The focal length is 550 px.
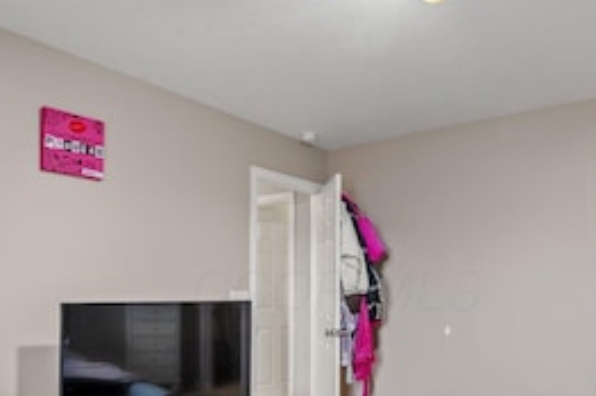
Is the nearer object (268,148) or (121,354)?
(121,354)

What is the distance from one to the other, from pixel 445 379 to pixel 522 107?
191cm

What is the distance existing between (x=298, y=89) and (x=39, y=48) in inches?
52.9

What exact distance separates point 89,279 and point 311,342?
1.73 metres

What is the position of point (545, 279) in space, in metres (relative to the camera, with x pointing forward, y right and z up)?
(3.38, 1.59, -0.54)

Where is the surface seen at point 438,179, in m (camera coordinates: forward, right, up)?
(4.01, 1.04, 0.09)

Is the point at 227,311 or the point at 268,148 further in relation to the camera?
the point at 268,148

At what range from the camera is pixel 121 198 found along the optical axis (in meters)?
3.16

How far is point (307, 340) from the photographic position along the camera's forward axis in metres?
4.31

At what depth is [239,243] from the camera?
3.78m

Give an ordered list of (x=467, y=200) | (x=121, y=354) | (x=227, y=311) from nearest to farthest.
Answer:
(x=121, y=354) → (x=227, y=311) → (x=467, y=200)

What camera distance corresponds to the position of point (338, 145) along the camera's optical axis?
4.55m

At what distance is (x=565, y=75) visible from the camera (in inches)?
121

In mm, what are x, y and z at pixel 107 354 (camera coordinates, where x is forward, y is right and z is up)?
(2540, -878, -750)

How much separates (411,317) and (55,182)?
2.53 metres

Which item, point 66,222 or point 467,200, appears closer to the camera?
point 66,222

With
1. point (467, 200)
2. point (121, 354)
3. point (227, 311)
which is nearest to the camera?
point (121, 354)

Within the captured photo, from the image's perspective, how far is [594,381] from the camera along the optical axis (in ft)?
10.0

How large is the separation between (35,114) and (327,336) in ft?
7.27

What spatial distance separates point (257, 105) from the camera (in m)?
3.69

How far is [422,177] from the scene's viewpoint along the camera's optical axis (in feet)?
13.5

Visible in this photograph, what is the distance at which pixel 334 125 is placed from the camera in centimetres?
404

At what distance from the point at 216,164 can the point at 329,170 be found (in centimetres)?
124
